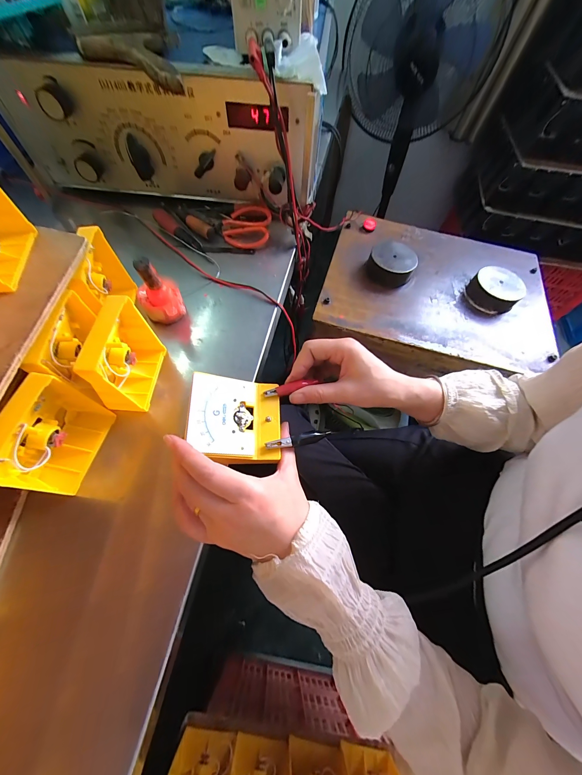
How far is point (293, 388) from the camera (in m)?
0.285
